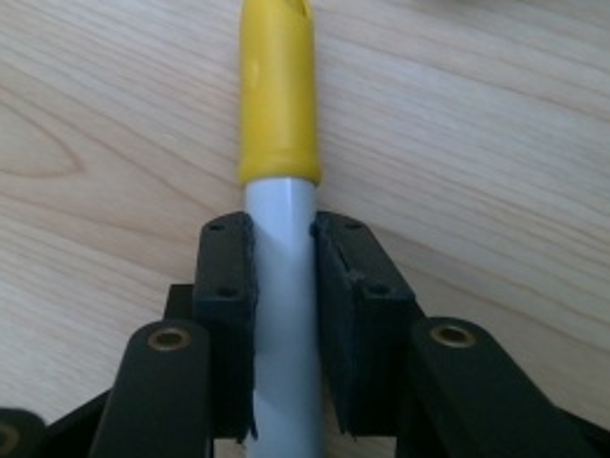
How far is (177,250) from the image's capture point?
4.50 inches

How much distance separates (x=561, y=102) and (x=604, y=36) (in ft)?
0.064

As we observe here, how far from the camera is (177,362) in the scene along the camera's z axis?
62 mm

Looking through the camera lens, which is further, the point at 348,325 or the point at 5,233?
the point at 5,233

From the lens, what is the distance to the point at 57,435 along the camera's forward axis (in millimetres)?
58

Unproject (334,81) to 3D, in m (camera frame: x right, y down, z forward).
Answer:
(0.007, -0.035, 0.122)

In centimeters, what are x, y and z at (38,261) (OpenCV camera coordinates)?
(-6.2, 0.8, 11.1)

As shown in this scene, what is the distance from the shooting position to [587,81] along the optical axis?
0.126m

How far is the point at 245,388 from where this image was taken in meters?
0.074

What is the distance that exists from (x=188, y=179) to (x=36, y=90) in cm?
4.4

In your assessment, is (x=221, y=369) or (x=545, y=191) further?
(x=545, y=191)

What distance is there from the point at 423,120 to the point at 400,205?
21mm

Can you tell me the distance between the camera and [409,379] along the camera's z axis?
73mm

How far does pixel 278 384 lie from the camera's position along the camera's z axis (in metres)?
0.084

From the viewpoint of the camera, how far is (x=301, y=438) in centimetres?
8.3

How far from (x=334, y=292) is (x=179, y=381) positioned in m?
0.030

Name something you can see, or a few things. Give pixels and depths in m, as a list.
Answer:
- yellow-capped marker (280,113): 0.089 m
